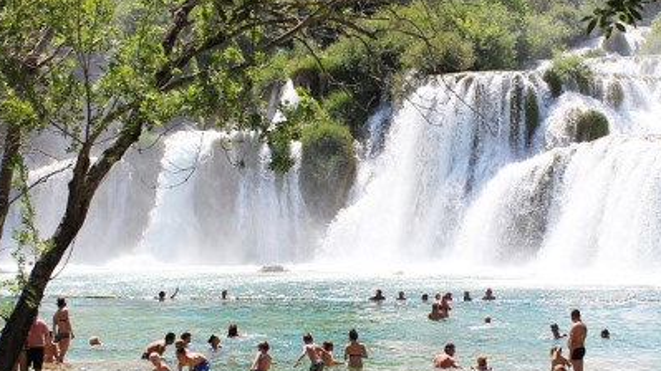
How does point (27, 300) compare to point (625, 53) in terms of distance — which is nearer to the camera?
point (27, 300)

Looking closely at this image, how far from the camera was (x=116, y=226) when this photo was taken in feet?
165

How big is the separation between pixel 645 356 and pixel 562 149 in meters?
19.5

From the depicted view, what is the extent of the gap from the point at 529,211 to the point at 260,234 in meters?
11.8

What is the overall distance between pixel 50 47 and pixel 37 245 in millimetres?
1844

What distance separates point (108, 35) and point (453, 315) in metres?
21.2

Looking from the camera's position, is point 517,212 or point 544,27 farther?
point 544,27

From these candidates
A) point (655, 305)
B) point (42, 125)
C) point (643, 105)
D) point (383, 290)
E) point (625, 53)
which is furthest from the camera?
point (625, 53)

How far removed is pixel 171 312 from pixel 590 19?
1081 inches

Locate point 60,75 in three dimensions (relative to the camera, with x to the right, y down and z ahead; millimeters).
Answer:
(-1756, -715, 8307)

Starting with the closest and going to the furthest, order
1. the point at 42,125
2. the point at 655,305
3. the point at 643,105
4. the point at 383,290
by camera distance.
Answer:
the point at 42,125
the point at 655,305
the point at 383,290
the point at 643,105

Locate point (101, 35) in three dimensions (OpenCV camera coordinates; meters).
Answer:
(-1.55, -1.01, 8.66)

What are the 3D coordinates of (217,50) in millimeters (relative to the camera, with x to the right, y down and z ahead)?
(-795, -954, 8987)

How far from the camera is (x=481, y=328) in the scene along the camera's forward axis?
87.2ft

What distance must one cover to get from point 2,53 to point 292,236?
39.8m

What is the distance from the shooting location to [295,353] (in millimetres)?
23700

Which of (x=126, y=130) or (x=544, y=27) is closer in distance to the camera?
(x=126, y=130)

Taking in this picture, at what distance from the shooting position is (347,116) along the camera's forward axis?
50288 millimetres

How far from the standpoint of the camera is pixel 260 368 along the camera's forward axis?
62.1 ft

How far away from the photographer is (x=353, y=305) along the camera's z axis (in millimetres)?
32430

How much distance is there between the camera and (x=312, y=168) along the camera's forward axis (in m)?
48.3

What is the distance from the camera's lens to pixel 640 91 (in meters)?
45.2

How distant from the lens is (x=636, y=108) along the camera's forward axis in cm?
4484
